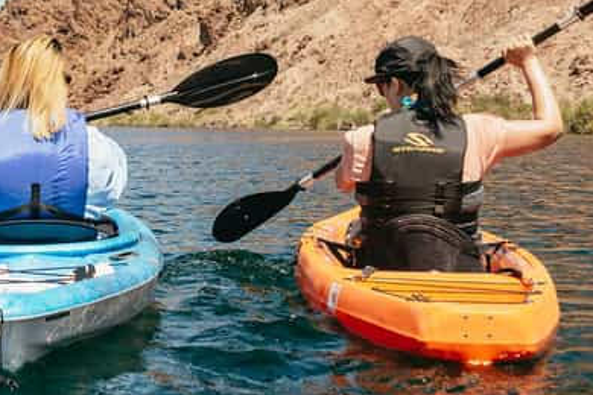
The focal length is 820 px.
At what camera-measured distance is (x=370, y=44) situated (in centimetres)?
7063

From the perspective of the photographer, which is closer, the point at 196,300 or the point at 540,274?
the point at 540,274

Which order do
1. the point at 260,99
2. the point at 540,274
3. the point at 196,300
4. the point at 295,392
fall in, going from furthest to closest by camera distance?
the point at 260,99, the point at 196,300, the point at 540,274, the point at 295,392

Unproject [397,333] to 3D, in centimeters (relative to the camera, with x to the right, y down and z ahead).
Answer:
(64, 87, 556)

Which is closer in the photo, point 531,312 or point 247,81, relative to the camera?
point 531,312

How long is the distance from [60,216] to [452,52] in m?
57.6

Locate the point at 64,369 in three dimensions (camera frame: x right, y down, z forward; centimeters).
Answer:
(-148, 110, 520)

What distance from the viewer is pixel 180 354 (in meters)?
5.74

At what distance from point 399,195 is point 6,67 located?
2.90m

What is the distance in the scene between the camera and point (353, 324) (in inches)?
238

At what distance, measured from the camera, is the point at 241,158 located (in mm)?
27782

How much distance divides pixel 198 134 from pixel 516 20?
23.8 m

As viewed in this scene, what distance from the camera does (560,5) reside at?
186 ft

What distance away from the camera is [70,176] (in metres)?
5.42

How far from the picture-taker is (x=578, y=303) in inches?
291

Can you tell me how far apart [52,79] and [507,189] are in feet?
41.7

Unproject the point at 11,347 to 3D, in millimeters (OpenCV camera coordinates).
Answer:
(-1697, 895, 4809)

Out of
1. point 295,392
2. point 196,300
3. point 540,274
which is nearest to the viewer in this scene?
point 295,392

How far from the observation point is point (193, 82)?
325 inches

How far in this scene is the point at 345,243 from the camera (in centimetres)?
772

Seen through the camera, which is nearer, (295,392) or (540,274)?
(295,392)

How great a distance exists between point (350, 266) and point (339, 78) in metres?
61.9

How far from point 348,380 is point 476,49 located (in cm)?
5540
